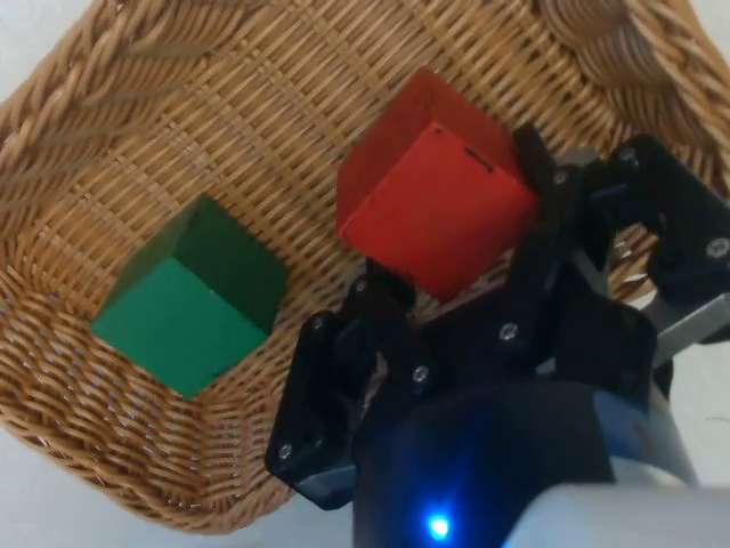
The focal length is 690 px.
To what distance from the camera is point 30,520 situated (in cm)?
43.6

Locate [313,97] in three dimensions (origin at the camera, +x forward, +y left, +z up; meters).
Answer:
(0.268, 0.021, 0.073)

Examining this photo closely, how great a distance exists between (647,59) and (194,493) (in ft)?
0.866

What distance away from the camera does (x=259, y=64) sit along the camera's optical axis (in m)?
0.263

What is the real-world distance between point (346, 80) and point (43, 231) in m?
0.148

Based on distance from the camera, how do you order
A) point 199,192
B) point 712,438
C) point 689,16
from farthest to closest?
point 712,438
point 199,192
point 689,16

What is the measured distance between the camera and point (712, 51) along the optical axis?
0.201 meters

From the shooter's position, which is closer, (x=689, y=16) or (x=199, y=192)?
(x=689, y=16)

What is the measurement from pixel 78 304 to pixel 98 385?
1.52 inches

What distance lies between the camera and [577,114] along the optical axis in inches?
10.66

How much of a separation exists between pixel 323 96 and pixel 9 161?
11.4 cm

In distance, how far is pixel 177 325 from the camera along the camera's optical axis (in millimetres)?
260

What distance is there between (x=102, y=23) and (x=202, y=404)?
0.649ft

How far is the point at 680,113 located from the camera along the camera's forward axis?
0.221 metres

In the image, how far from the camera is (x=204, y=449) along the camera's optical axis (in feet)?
1.124

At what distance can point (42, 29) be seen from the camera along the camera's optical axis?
26.5 centimetres

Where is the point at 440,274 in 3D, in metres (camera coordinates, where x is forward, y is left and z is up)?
(0.213, -0.023, 0.004)

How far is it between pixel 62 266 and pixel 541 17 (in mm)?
226

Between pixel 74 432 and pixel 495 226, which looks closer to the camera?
pixel 495 226

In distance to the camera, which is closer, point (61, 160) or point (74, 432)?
point (61, 160)

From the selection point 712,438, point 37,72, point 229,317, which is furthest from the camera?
point 712,438

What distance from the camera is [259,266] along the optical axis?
28.7 cm

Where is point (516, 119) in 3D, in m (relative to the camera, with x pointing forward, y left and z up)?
(0.271, -0.058, 0.065)
